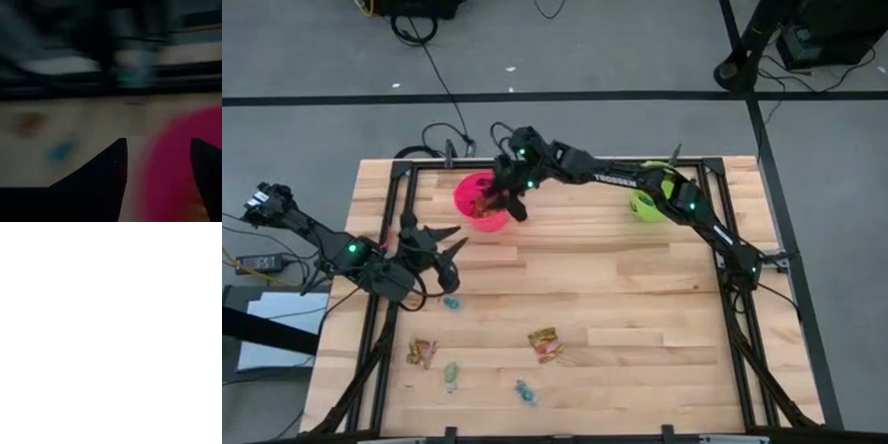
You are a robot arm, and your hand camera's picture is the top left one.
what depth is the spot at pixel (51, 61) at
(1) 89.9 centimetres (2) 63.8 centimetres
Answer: 2
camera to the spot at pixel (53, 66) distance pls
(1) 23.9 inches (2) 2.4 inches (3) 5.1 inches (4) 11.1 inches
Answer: 1
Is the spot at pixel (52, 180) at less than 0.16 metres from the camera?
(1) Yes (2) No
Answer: 2
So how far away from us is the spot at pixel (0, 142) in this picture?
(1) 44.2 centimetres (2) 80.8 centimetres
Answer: 1
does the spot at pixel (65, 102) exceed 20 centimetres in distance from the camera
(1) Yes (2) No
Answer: 1
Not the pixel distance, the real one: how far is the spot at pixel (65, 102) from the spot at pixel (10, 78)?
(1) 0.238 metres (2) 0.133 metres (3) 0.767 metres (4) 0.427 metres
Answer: 1
